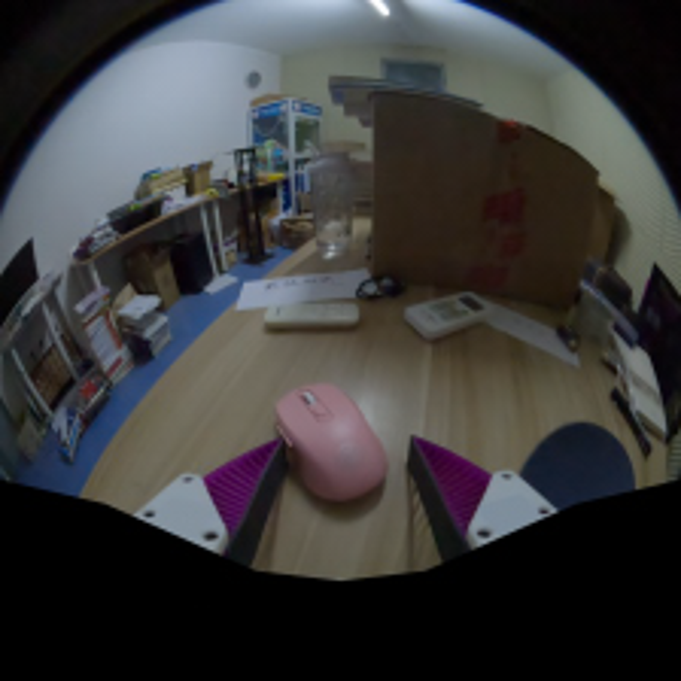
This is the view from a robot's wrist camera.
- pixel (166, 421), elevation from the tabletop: 0.00 m
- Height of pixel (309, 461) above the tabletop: 0.03 m
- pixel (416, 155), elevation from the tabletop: 0.21 m
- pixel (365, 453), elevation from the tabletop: 0.03 m
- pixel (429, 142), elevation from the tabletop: 0.23 m
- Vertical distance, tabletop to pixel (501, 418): 0.00 m
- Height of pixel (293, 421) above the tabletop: 0.04 m
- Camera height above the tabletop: 0.19 m
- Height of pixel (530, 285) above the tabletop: 0.03 m
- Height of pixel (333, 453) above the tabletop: 0.04 m
